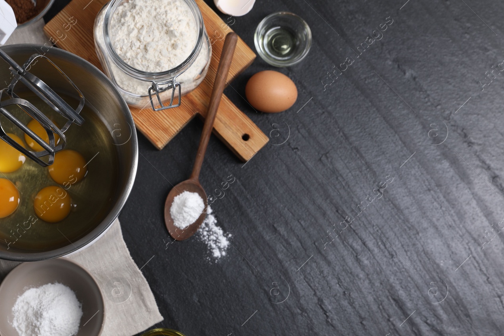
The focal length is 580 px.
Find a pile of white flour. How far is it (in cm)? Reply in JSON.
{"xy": [47, 316], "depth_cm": 64.7}
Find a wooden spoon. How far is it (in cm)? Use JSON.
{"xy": [202, 146], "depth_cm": 68.1}
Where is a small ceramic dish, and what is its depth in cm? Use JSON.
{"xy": [38, 280], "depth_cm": 66.8}
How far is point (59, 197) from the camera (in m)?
0.646
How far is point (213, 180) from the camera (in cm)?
71.1
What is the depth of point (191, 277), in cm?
70.5
